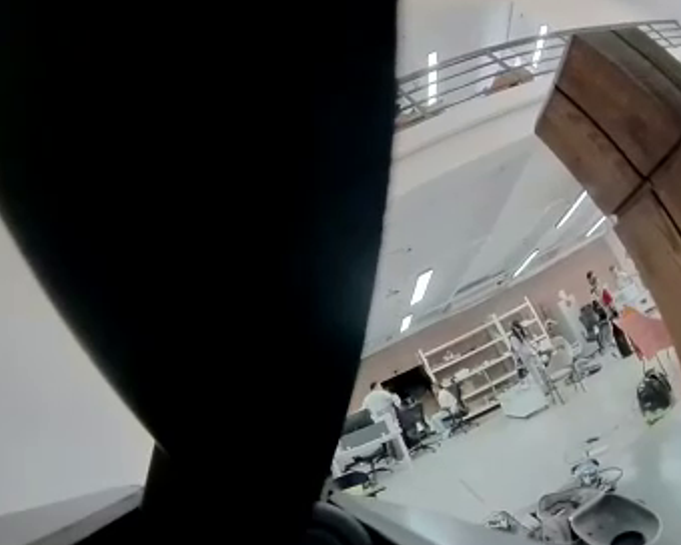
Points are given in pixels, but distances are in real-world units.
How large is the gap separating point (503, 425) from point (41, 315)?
6.11 m

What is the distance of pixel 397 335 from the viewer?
22.394ft

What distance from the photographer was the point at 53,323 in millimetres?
743

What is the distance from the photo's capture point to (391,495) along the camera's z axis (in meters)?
3.46

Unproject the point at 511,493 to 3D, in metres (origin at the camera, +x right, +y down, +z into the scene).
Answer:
(1.740, 1.896, 2.321)

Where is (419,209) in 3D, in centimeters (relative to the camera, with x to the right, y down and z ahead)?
(84.4, -67.4, 338.6)

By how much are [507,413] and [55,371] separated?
6.33m

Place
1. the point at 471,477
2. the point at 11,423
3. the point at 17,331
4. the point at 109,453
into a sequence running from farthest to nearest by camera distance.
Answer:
the point at 471,477 > the point at 109,453 > the point at 17,331 > the point at 11,423

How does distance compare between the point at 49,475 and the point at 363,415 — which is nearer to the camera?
the point at 49,475

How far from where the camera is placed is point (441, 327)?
6860mm

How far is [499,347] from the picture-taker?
656.6 cm

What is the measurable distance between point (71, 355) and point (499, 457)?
446.9 centimetres

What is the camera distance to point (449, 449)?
469.6cm

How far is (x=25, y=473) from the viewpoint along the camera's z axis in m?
0.37

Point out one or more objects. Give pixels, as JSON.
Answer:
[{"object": "fat black nozzle", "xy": [189, 177]}]

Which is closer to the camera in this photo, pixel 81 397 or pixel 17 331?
pixel 17 331

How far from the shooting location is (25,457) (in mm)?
397

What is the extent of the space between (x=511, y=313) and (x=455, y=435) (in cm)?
296.1
